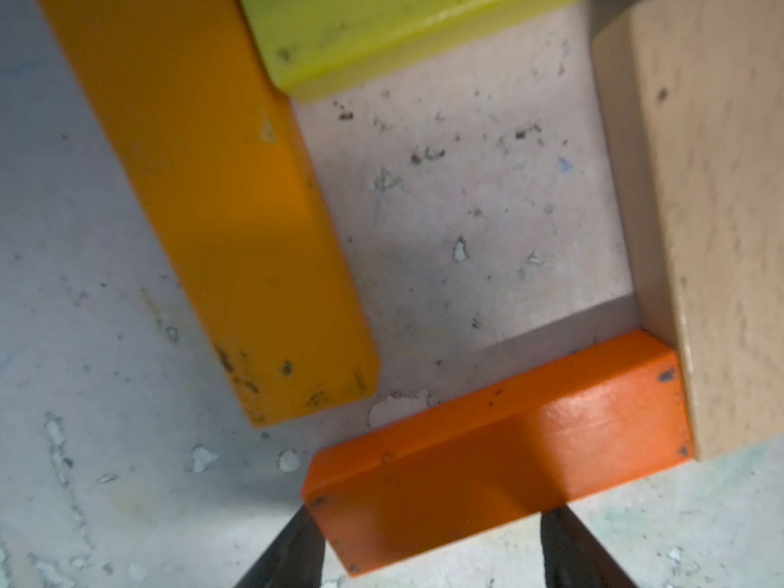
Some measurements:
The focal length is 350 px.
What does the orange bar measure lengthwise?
Approximately 8.7 centimetres.
